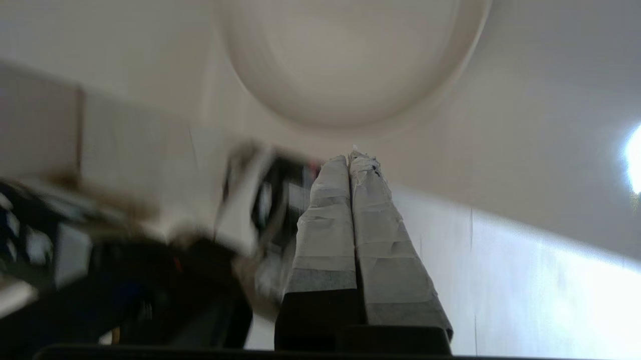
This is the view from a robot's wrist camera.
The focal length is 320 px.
Question: How far does the camera sit from the point at (543, 208)?
Answer: 242 millimeters.

Question: What is the distance between the camera and the plate at (346, 60)? Answer 'not visible' if you can't see it.
Answer: 253 millimeters.

